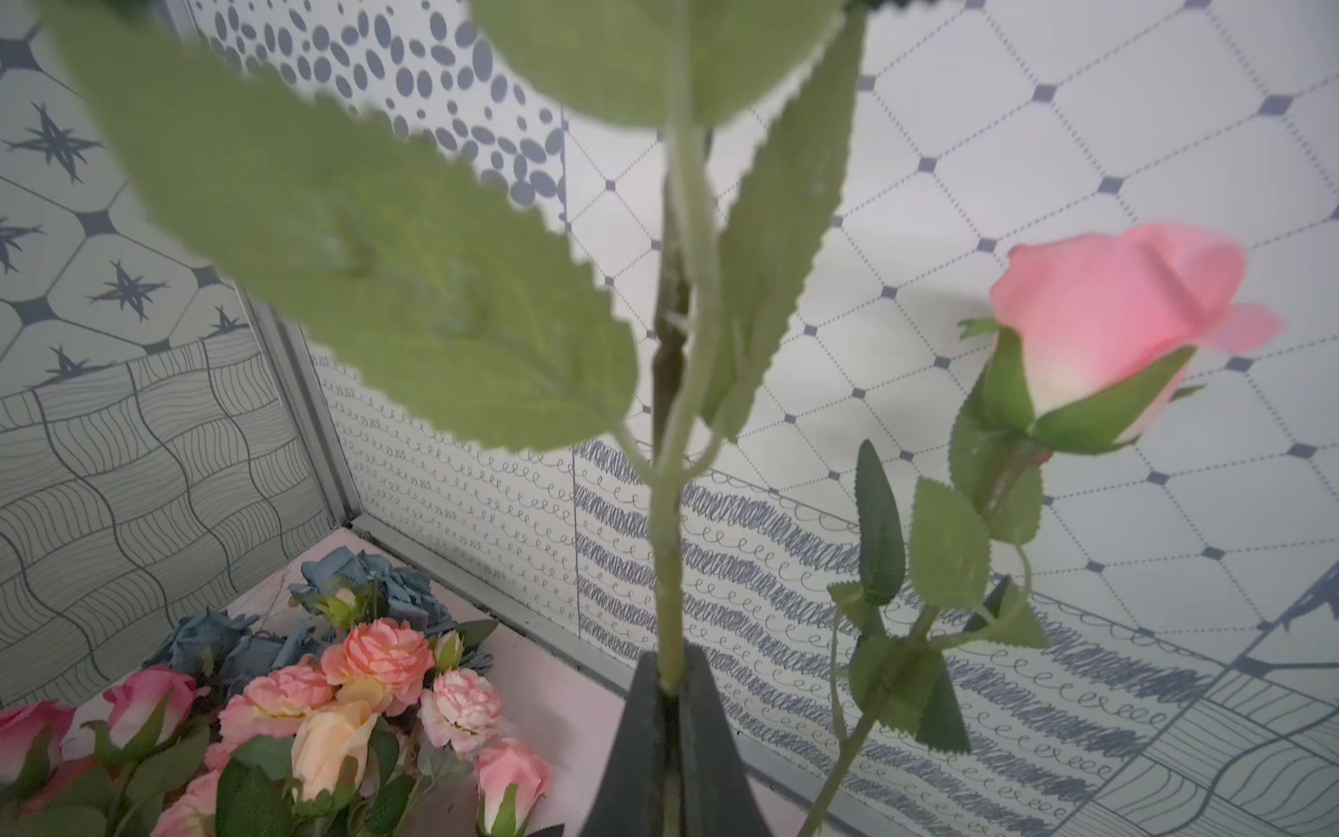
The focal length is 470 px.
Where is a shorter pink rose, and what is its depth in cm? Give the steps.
Position in the image: (462, 704)
Endpoints: (431, 689), (490, 736)
Size in the image = √((490 - 431)² + (736 - 689)²) = 75 px
Actual size ≈ 5.8 cm
Distance = focal length × actual size / size in the image = 470 × 5.8 / 75 = 36.3 cm
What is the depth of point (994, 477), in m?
0.14
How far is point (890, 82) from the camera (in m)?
0.21
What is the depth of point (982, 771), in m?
0.34
